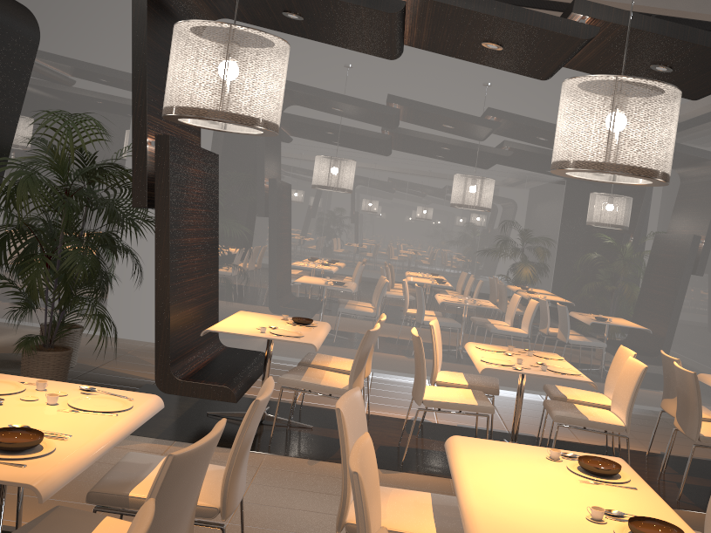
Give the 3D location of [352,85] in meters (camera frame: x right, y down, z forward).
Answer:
(-0.04, -1.87, 7.91)

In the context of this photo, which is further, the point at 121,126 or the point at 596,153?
the point at 121,126

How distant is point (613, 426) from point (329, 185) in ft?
13.0

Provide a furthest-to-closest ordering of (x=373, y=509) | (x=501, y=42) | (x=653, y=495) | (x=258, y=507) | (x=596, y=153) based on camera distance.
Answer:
1. (x=501, y=42)
2. (x=258, y=507)
3. (x=596, y=153)
4. (x=653, y=495)
5. (x=373, y=509)

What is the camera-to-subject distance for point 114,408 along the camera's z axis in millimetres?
3074

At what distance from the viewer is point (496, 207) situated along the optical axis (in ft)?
25.9

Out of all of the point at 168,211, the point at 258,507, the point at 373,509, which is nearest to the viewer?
the point at 373,509

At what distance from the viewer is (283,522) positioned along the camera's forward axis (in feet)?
13.2

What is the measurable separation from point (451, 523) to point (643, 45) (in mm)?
3659

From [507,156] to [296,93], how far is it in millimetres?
2277

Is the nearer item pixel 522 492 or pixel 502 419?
pixel 522 492

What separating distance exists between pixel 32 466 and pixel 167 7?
3914mm

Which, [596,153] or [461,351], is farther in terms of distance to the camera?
[461,351]

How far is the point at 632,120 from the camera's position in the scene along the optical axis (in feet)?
12.5

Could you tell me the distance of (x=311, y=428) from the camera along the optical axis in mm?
5813

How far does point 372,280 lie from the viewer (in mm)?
8005

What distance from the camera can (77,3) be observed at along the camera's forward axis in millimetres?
8010

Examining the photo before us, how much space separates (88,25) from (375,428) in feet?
16.9

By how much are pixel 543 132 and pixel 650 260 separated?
5.65ft

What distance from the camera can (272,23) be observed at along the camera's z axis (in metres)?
6.12

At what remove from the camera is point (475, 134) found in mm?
7874

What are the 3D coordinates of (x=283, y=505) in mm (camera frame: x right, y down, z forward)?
(-385, 1291, 4253)

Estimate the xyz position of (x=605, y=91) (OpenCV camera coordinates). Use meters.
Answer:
(1.27, -0.89, 3.84)
